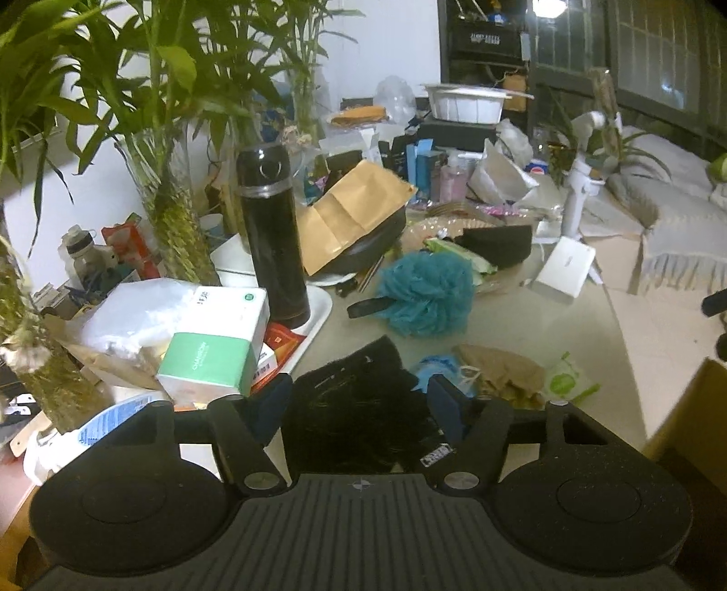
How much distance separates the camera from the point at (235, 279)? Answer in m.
0.558

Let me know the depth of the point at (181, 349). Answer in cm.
30.4

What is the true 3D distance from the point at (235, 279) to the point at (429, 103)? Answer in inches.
31.3

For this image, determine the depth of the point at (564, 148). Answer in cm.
131.8

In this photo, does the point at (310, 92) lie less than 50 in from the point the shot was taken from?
yes

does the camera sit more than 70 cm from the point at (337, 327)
no

